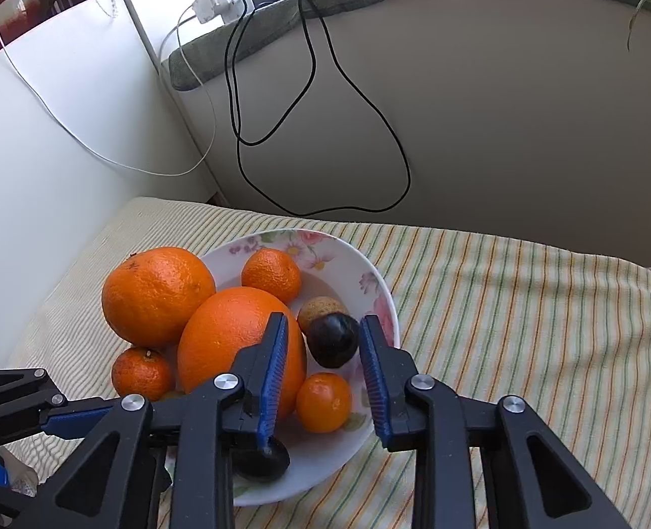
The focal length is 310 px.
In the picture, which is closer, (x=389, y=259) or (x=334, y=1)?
(x=389, y=259)

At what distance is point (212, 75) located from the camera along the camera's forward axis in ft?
1.30

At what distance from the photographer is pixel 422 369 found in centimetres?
15.4

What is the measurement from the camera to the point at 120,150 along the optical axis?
0.44 m

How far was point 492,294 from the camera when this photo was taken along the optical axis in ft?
0.55

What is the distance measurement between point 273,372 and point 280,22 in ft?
1.28

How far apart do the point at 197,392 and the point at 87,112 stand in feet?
1.80

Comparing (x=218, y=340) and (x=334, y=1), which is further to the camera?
(x=334, y=1)

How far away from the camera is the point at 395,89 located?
31.4 cm

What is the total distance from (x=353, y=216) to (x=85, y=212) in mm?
470

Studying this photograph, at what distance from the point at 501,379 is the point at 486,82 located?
0.29 metres

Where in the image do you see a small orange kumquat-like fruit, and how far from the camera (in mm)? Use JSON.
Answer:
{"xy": [324, 403], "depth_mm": 117}

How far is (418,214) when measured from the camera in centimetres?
44.5

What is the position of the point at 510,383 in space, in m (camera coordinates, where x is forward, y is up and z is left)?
(0.130, -0.063, -0.095)

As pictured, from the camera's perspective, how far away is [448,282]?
0.606 feet

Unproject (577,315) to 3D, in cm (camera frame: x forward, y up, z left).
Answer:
(13.3, -3.2, -14.6)

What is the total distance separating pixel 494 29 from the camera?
0.20m

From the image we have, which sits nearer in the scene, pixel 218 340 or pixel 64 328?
pixel 218 340
